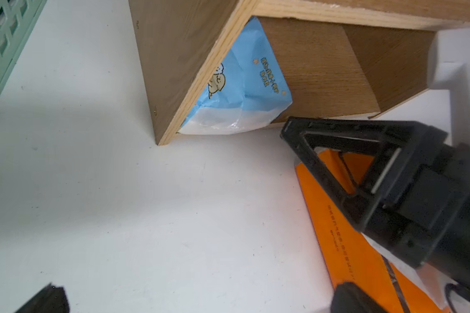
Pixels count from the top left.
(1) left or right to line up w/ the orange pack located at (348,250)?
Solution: right
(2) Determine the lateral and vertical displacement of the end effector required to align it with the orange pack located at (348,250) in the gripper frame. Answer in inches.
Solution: 5.4 to the right, then 4.7 down
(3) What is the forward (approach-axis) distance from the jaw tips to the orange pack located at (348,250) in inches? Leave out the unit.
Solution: 5.0
